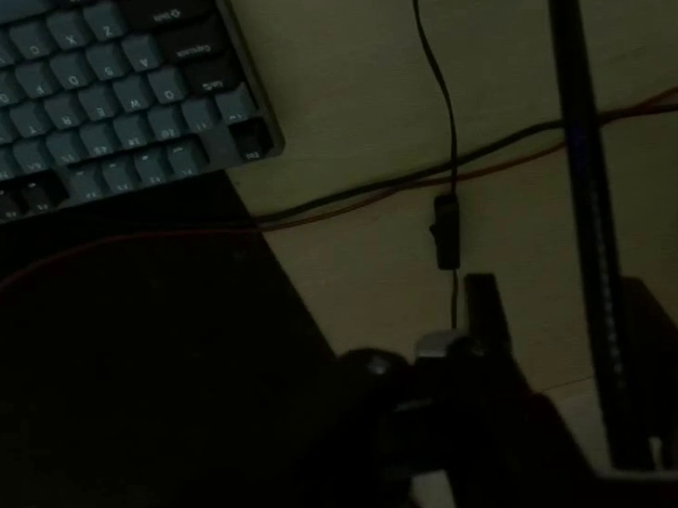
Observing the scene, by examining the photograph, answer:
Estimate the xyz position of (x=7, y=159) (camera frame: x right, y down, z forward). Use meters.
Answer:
(-0.179, -0.052, 0.402)

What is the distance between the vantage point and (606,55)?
1.283 ft

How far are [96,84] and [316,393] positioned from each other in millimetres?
311

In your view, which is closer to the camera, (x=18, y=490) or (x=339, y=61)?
(x=339, y=61)

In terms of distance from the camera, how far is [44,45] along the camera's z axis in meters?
0.36

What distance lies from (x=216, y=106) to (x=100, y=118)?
0.06m

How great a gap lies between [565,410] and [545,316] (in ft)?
0.39

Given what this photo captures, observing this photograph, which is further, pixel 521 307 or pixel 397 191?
pixel 521 307

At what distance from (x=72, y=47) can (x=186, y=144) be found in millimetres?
72

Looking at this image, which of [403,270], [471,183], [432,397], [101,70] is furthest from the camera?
[403,270]

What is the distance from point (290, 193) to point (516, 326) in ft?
0.72

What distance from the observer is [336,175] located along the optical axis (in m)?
0.45

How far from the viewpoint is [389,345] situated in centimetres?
56.1

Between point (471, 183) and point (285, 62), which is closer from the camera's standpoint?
point (285, 62)

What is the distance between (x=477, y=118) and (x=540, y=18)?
0.236 feet

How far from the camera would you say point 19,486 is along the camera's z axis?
0.68 m

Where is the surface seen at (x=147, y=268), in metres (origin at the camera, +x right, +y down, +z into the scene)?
(-0.131, 0.010, 0.499)

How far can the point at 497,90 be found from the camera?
0.41 metres

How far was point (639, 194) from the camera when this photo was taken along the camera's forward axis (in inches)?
18.05

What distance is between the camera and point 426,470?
122 mm

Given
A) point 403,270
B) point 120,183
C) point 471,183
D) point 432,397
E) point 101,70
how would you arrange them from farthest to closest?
point 403,270, point 471,183, point 120,183, point 101,70, point 432,397

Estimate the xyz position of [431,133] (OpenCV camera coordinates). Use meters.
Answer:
(0.059, -0.077, 0.428)

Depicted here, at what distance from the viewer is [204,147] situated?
1.328 feet
